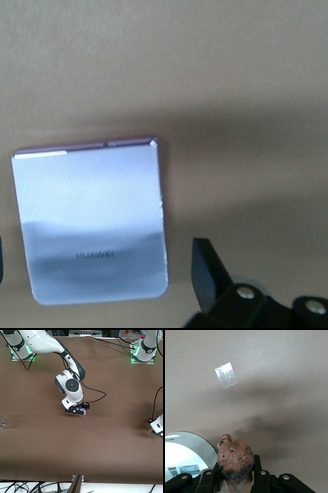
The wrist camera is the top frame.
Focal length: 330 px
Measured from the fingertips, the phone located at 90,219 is 0.6 in away.
